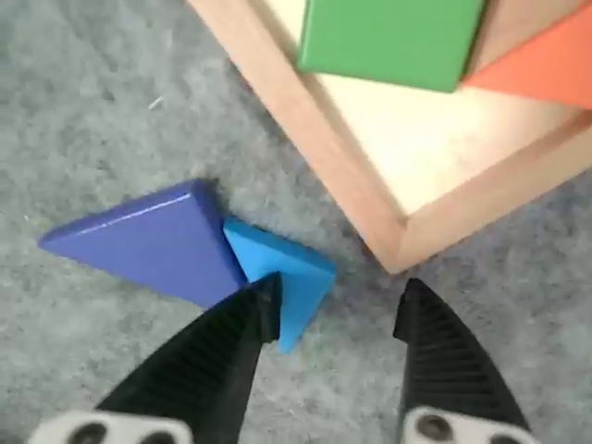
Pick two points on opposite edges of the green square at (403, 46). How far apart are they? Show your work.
Actual span ≈ 3.4 cm
Edges: (299, 46), (473, 46)
Span in pixels = 473 - 299 = 174 px
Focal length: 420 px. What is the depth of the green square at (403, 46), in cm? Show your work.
Depth = focal length · actual span / span in pixels = 420 · 3.4 / 174 = 8.2 cm
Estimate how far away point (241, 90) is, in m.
0.099
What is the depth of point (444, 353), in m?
0.091
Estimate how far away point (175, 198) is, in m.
0.102
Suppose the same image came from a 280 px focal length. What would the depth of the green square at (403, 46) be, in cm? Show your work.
Depth = focal length · actual span / span in pixels = 280 · 3.4 / 174 = 5.5 cm
